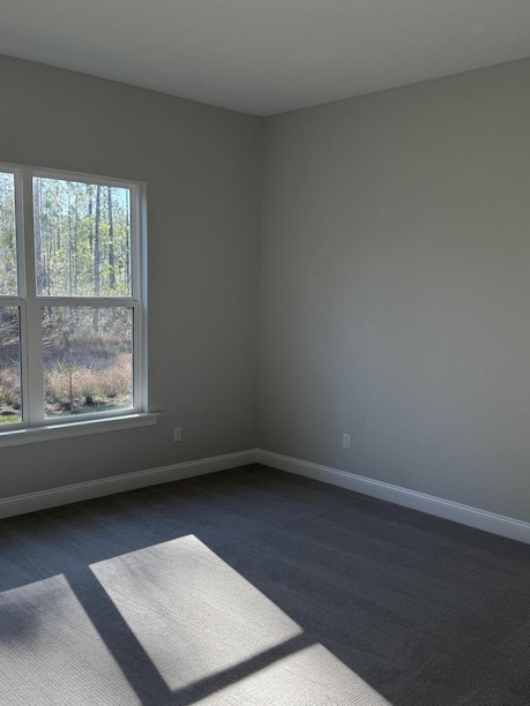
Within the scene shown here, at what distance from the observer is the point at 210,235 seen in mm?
5048

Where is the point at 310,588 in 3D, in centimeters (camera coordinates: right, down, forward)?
(22, 115, 322)

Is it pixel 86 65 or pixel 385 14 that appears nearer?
pixel 385 14

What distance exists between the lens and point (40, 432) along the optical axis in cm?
416

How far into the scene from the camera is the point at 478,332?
161 inches

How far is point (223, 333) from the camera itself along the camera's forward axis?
5217mm

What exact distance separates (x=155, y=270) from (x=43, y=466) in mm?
1533

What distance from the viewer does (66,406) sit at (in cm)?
439

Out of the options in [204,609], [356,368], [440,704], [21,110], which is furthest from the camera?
[356,368]

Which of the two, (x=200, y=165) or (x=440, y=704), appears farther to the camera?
(x=200, y=165)

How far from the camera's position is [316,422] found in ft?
16.6

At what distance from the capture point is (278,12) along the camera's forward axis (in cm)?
320

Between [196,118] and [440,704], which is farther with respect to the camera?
[196,118]

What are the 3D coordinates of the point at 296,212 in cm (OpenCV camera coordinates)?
(23, -105, 513)

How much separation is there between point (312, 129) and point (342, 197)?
1.91ft

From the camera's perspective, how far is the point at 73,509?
4.26 metres

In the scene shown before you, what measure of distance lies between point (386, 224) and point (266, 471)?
6.94 feet

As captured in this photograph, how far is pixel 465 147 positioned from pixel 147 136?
207 centimetres

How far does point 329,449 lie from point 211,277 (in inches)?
61.6

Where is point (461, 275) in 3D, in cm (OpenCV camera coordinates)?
(120, -47, 416)

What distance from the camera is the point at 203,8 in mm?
3165

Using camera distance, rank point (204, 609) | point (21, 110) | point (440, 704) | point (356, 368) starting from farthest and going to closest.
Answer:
point (356, 368) > point (21, 110) > point (204, 609) > point (440, 704)

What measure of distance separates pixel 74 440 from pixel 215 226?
1889 millimetres
